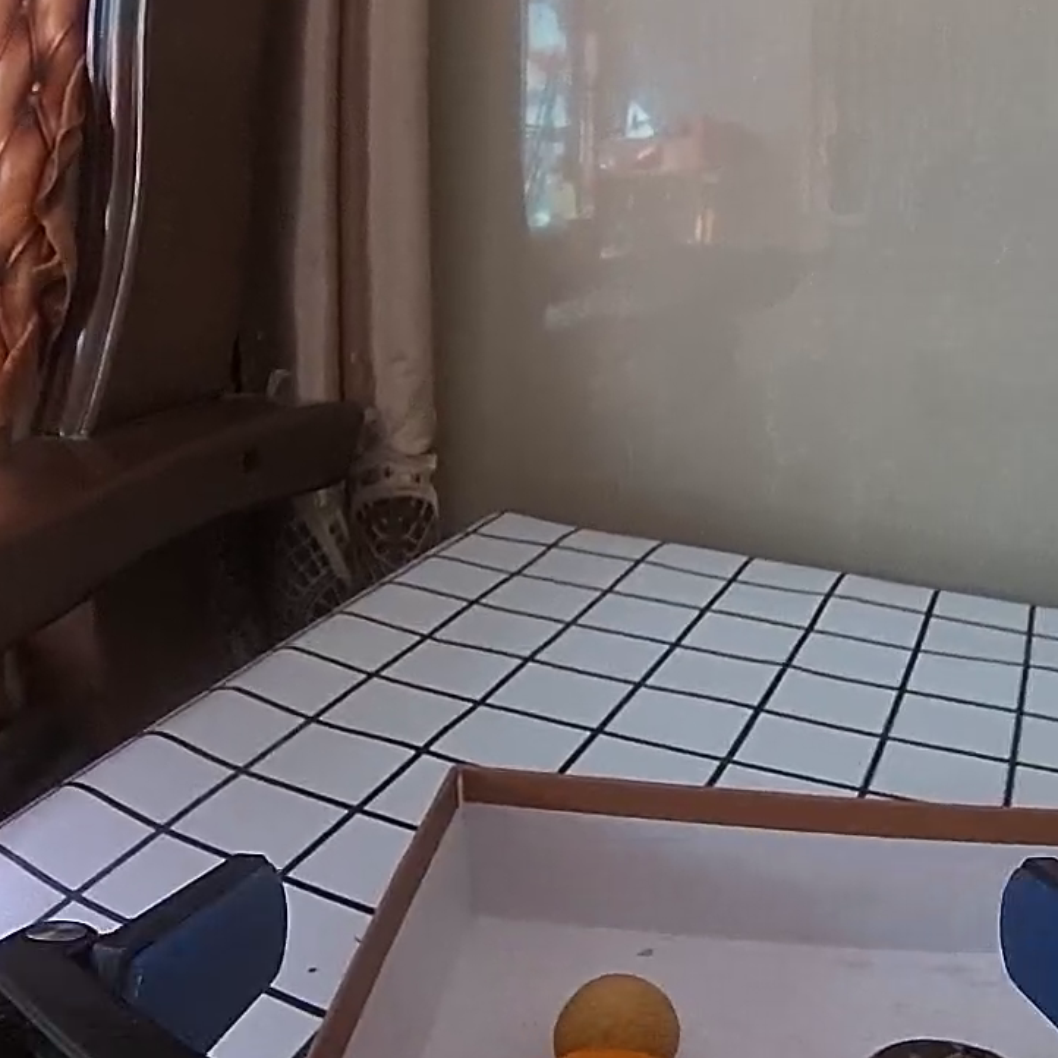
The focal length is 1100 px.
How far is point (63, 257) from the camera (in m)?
0.449
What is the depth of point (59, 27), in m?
0.440
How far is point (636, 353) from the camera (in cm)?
59.1
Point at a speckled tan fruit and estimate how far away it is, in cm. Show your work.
Pixel: (619, 1014)
Edges: (560, 1013), (677, 1019)
Apparent size = sqrt((677 - 560)^2 + (1019 - 1013)^2) = 117 px
Real size ≈ 2.5 cm
Depth = focal length * real size / apparent size = 1100 * 2.5 / 117 = 23.5 cm
